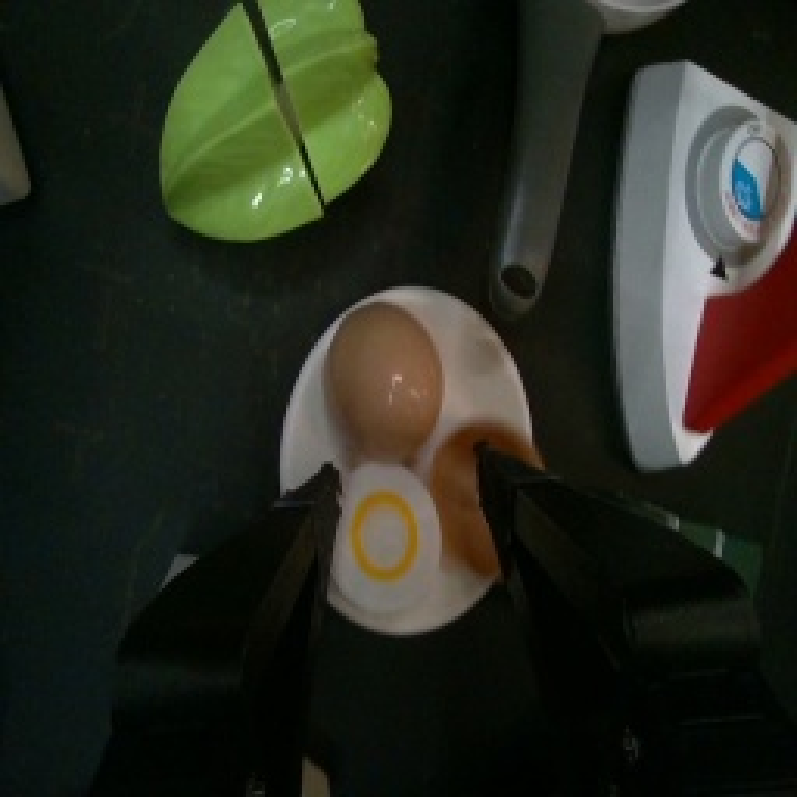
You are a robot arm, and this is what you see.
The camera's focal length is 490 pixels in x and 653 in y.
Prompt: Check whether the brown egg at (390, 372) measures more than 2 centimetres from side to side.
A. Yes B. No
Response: A

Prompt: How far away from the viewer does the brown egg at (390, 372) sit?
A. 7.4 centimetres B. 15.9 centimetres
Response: B

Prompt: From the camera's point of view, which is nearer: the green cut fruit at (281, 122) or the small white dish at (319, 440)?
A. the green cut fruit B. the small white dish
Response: A

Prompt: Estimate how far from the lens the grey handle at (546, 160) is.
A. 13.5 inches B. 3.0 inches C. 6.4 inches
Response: C

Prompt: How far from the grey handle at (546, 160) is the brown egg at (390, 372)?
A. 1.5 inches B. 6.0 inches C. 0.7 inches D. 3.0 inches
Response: D

